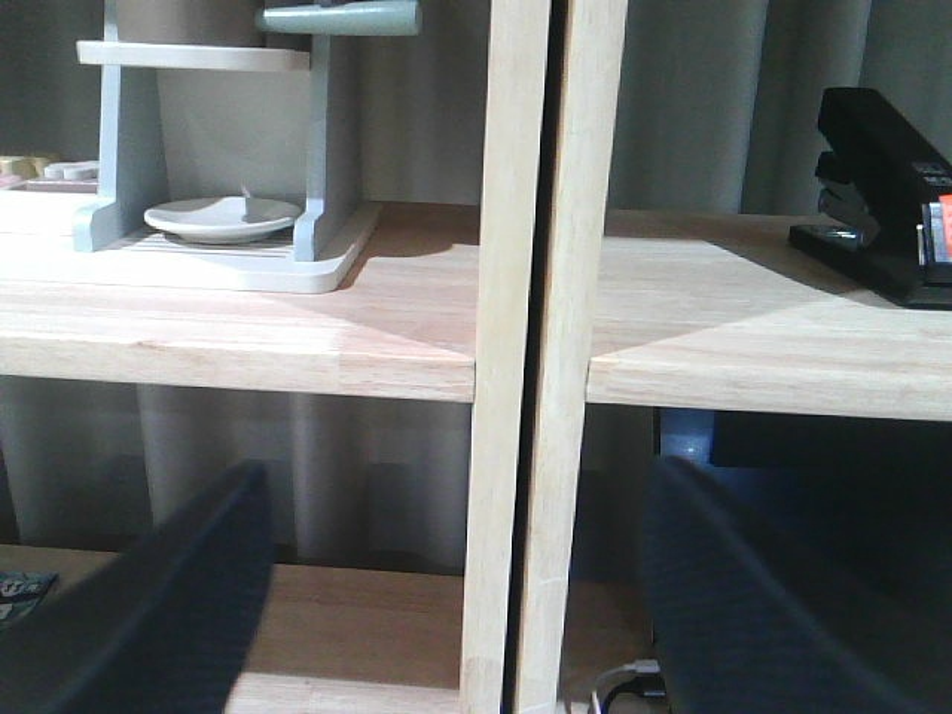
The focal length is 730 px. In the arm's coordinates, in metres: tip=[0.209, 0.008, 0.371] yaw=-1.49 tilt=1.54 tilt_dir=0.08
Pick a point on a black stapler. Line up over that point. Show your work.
Black stapler: pixel (884, 177)
Where the gripper would land: (450, 707)
Gap right in the image ≈ 0.226 m
Gap up in the image ≈ 0.276 m
Image right, in the arm's axes = (cos(yaw), sin(yaw)) = (cos(-1.49), sin(-1.49)) = (0.081, -0.997)
Image up, in the arm's axes = (-sin(yaw), cos(yaw)) = (0.997, 0.081)
Move = gap right · image right + gap up · image up = 0.226 · (0.081, -0.997) + 0.276 · (0.997, 0.081) = (0.293, -0.203) m
New position = tip + move = (0.209, 0.008) + (0.293, -0.203) = (0.502, -0.195) m
Distance to move = √(0.293² + (-0.203)²) = 0.356 m
Lined up already (within 0.02 m)? 0.356 ≥ 0.02, so no
